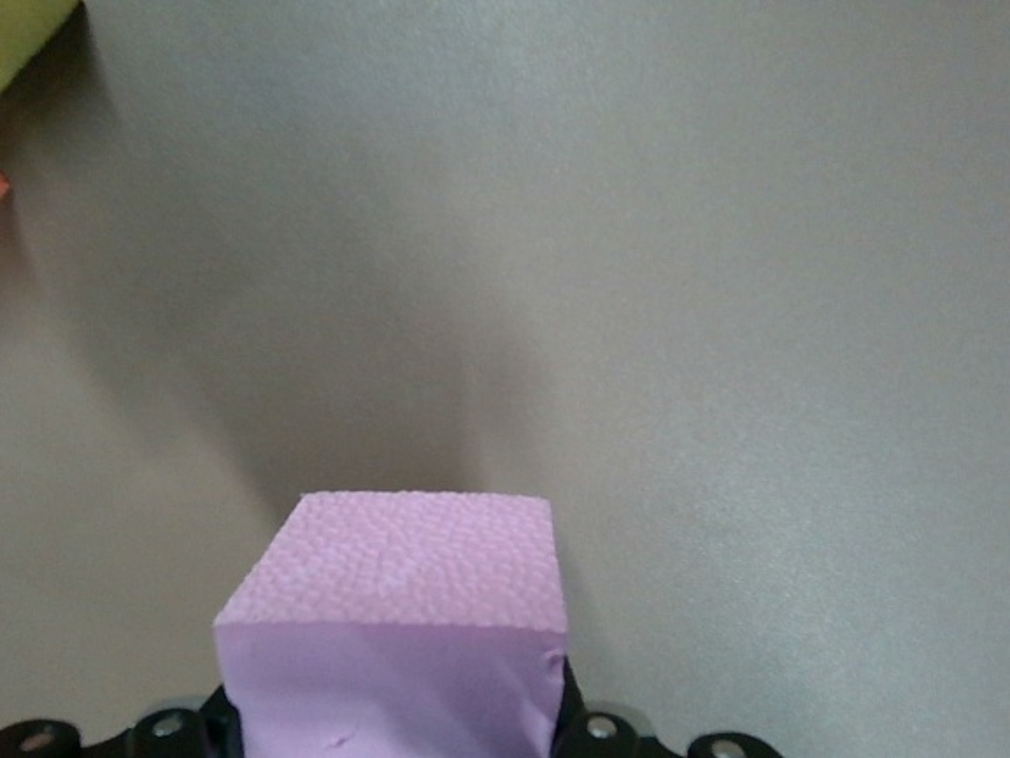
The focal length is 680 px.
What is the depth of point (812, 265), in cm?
19.6
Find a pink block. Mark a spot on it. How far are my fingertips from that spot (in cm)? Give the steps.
Where the fingertips would meet: at (411, 685), depth: about 16.4 cm
Pink block: at (391, 636), depth: about 12.1 cm
Forward = object depth - fingertip depth = 12.1 - 16.4 = -4.3 cm
Right of the fingertips: about -0.1 cm
Down from the fingertips: about -2.5 cm
Total distance = sqrt(forward^2 + right^2 + down^2) = sqrt((-4.3)^2 + (-0.1)^2 + (-2.5)^2) = 5.0 cm
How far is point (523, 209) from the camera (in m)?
0.20
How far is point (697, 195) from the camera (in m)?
0.20
